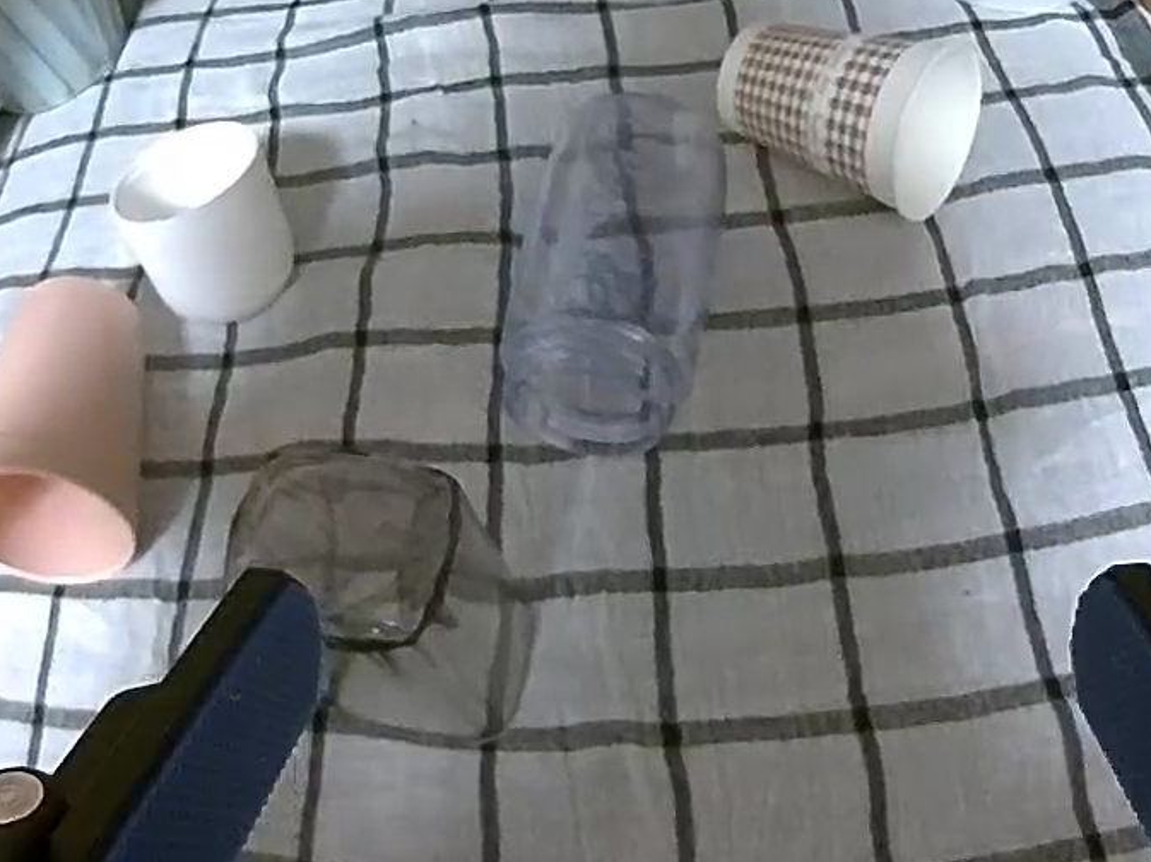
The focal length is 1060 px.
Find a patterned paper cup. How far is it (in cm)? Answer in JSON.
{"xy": [883, 113], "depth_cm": 39.1}
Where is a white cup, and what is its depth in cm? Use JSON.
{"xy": [199, 214], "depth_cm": 37.8}
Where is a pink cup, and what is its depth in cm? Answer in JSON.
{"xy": [47, 476], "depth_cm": 30.7}
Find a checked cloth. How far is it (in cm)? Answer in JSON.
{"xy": [797, 785], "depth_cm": 29.3}
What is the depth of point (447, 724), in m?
0.313
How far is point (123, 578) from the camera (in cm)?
35.1
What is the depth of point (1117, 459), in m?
0.353
